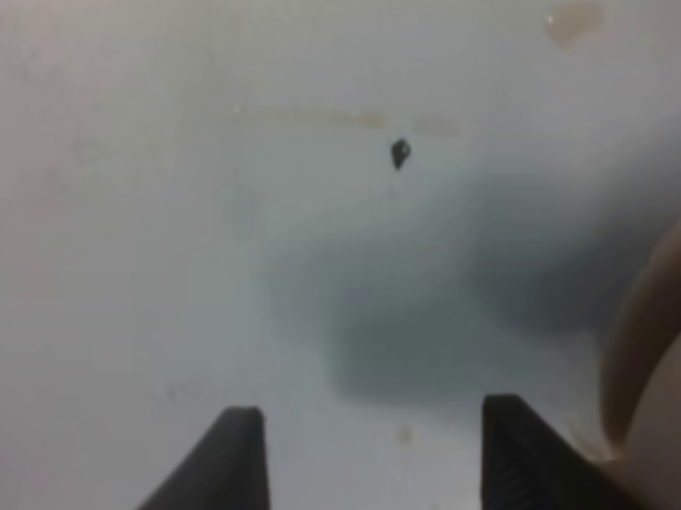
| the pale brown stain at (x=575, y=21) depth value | 104 millimetres. |
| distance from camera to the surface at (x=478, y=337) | 133 millimetres. |
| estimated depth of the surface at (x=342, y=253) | 131 millimetres. |
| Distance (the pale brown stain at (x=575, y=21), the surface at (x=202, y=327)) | 88 millimetres. |
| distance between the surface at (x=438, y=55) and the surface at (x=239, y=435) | 64 millimetres. |
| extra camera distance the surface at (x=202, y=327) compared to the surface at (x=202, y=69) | 25 millimetres. |
